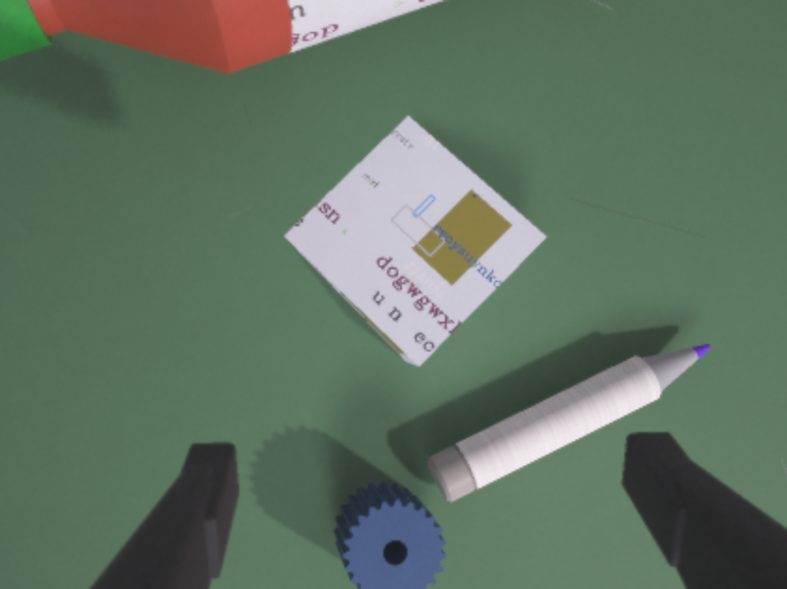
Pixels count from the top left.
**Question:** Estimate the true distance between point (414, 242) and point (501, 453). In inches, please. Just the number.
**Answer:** 2.6

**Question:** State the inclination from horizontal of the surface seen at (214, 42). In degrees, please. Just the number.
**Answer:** 73

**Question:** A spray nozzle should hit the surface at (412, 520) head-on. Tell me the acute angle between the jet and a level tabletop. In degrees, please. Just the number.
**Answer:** 89

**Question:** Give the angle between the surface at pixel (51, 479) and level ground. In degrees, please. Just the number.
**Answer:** 0

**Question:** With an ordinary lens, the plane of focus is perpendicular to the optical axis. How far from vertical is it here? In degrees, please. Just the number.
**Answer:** 80

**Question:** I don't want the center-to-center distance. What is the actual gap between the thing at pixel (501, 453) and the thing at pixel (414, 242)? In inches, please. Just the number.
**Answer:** 1.1

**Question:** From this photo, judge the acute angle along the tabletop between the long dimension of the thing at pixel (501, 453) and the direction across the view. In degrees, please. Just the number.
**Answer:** 24

